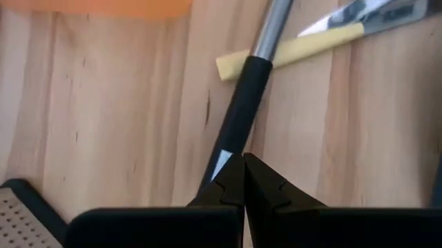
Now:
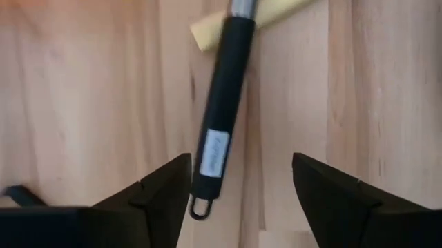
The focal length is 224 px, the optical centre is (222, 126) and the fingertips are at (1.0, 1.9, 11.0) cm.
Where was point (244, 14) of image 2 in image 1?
[264, 56]
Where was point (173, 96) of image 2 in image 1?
[189, 114]
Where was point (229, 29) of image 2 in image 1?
[251, 67]
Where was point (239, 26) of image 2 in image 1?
[260, 66]
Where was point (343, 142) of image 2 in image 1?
[333, 174]
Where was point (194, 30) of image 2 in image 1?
[218, 63]
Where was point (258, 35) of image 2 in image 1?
[272, 73]
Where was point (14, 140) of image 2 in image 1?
[27, 134]
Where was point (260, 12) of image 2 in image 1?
[277, 56]
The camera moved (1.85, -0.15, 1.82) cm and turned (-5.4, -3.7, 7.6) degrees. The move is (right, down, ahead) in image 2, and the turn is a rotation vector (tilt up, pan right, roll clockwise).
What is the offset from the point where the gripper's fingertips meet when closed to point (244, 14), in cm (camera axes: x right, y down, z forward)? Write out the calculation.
Match in image 1: (264, 56)
Lens distortion: small
Without the rotation = (264, 56) rotated by (5.4, 3.7, -7.6) degrees = (269, 25)
Parallax in x = 269 − 244 = 25 px
Pixels from centre = 269 − 222 = 47 px
Depth = (focal length × move right − pixels from centre × move ahead) ÷ parallax = (224 × 1.85 − 47 × 1.82) ÷ 25 = (414.4 − 85.54) ÷ 25 = 328.86 ÷ 25 = 13.2 cm
Right of the camera = (x − centre x) × depth ÷ focal length = (244 − 222) × 13.2 ÷ 224 = 1.3 cm
Down from the camera = (y − centre y) × depth ÷ focal length = (14 − 126) × 13.2 ÷ 224 = -6.6 cm
Offset = (right, down, depth) − fingertips = (1.3, -6.6, 13.2) − (1.0, 1.9, 11.0) = (0.3, -8.5, 2.2) cm
Is that point where the fingertips would close? no
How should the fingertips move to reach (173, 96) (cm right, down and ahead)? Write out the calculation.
Match in image 1: (189, 114)
Lens distortion: small
Without the rotation = (189, 114) rotated by (5.4, 3.7, -7.6) degrees = (201, 96)
Parallax in x = 201 − 173 = 28 px
Pixels from centre = 201 − 222 = -21 px
Depth = (focal length × move right − pixels from centre × move ahead) ÷ parallax = (224 × 1.85 − (-21) × 1.82) ÷ 28 = (414.4 − (-38.22)) ÷ 28 = 452.62 ÷ 28 = 16.2 cm
Right of the camera = (x − centre x) × depth ÷ focal length = (173 − 222) × 16.2 ÷ 224 = -3.5 cm
Down from the camera = (y − centre y) × depth ÷ focal length = (96 − 126) × 16.2 ÷ 224 = -2.2 cm
Offset = (right, down, depth) − fingertips = (-3.5, -2.2, 16.2) − (1.0, 1.9, 11.0) = (-4.5, -4.1, 5.2) cm
Is that point where the fingertips would close? no
